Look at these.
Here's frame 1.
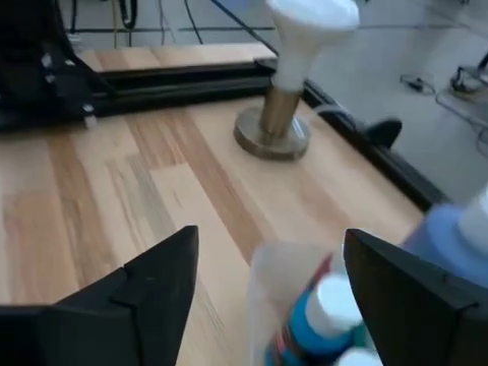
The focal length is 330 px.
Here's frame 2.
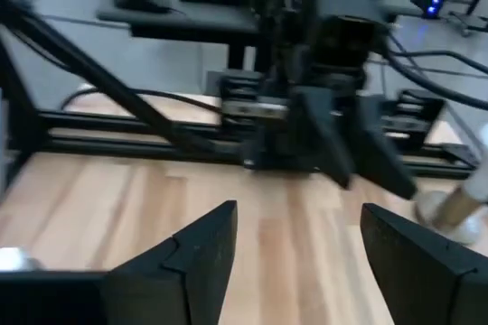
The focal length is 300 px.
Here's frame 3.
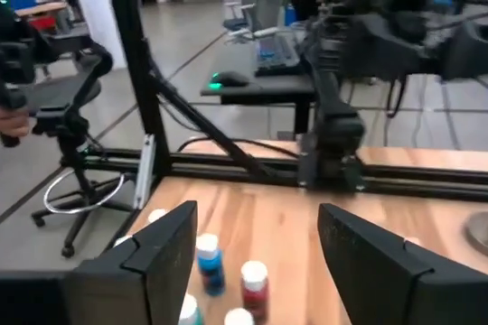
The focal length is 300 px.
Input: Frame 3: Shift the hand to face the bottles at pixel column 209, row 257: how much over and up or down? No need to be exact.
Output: Roughly 0.04 m left and 0.19 m down.
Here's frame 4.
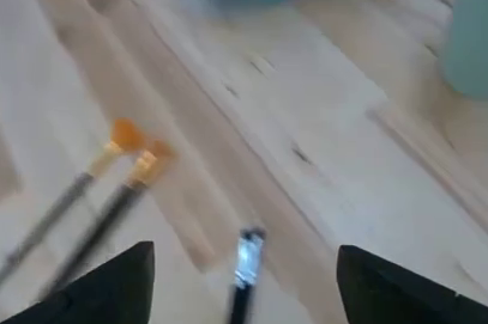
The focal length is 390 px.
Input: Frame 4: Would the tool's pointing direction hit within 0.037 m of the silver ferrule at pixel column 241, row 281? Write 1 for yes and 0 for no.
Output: 0
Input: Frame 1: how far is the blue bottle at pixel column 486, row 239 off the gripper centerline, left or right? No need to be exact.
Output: 0.10 m right or so.
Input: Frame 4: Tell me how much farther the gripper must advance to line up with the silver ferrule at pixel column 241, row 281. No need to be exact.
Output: Something like 0.12 m.
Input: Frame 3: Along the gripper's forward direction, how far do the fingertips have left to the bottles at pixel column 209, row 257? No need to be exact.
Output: 0.22 m more.
